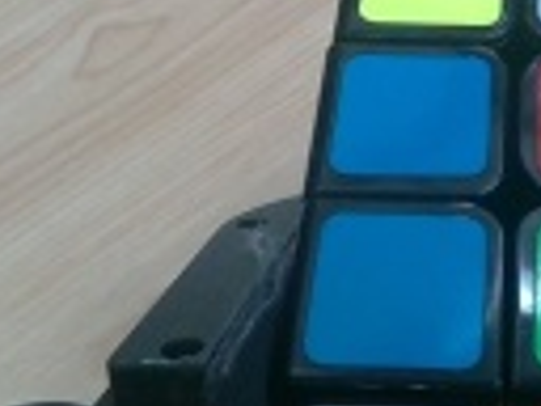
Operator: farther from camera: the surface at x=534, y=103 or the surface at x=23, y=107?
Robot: surface at x=23, y=107
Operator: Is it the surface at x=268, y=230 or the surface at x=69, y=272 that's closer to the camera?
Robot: surface at x=268, y=230
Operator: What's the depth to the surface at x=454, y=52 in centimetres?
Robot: 9.1
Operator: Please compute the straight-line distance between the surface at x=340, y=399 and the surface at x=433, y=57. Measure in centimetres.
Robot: 3.6
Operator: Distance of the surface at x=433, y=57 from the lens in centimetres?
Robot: 9.1
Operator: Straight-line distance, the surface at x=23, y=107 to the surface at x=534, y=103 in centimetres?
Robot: 12.9
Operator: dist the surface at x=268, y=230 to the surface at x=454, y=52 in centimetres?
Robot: 2.5
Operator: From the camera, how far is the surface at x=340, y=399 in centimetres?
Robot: 7.7
